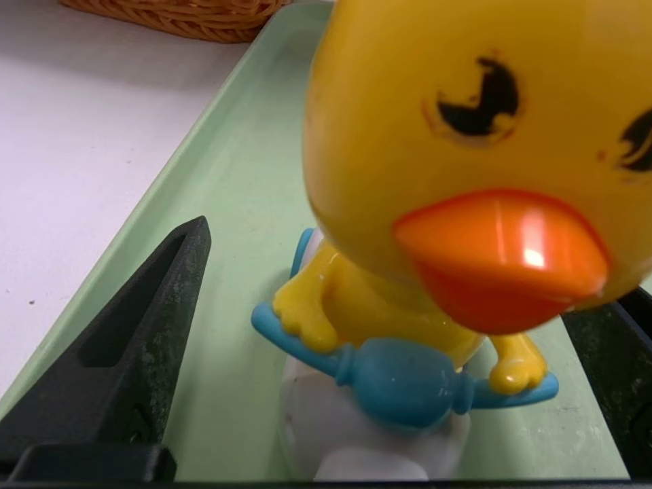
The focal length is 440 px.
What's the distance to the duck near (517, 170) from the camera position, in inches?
It's roughly 1.5 inches from the lens.
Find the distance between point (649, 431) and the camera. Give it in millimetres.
That's 75 millimetres.
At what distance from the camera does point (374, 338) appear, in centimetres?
Roughly 7.5 centimetres from the viewpoint.
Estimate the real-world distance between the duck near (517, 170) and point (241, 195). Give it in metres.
It comes to 0.144 metres.
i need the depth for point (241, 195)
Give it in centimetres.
It's 17.3 centimetres away.
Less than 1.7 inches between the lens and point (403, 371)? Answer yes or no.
No
